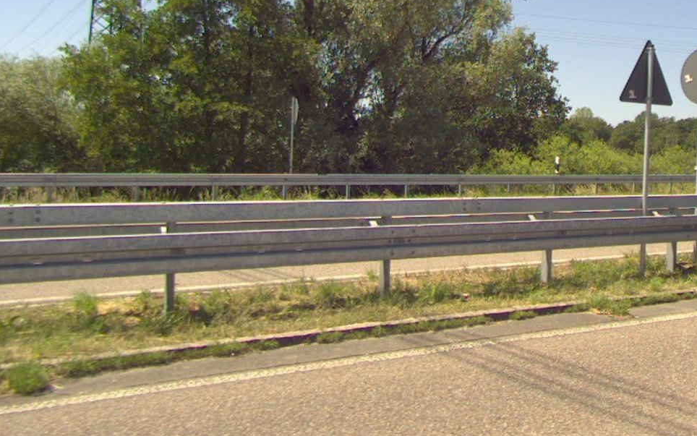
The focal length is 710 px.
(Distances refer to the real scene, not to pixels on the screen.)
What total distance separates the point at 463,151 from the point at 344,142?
20.3 ft

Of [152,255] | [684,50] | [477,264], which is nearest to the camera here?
[152,255]

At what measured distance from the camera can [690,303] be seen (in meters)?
6.94

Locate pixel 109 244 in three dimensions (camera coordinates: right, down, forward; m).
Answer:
(-1.81, 0.18, 5.80)

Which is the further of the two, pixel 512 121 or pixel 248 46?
pixel 512 121

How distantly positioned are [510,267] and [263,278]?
9.24 ft

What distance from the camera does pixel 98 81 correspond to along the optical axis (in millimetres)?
26226

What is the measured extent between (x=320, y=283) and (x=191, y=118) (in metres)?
21.0

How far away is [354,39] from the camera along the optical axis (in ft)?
93.1

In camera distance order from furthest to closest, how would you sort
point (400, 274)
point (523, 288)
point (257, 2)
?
point (257, 2) > point (400, 274) > point (523, 288)

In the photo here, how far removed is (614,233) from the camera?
25.5ft

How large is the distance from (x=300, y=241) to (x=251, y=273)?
231 cm

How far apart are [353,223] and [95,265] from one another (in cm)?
211

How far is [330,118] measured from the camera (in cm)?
3169

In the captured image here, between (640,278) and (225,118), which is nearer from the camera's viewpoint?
(640,278)

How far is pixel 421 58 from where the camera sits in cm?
3546

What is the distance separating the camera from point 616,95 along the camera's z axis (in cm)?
795

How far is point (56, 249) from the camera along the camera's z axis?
5.64 metres

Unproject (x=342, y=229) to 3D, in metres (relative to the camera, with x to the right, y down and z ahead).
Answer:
(-0.04, 0.10, 6.46)

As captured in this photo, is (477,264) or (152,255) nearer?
(152,255)

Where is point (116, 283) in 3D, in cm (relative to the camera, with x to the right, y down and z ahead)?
(-244, 65, 810)

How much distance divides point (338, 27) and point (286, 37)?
508 cm

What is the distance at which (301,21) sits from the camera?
32613 mm
